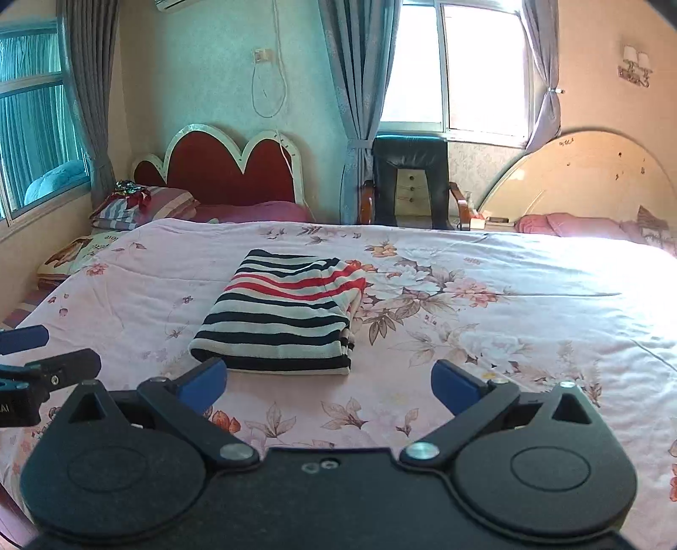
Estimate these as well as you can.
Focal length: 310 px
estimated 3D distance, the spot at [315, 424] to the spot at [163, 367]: 0.267m
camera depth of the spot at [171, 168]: 2.003m
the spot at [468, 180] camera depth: 1.783m
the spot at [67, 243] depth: 1.543m
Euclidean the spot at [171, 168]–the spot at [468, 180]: 2.086m
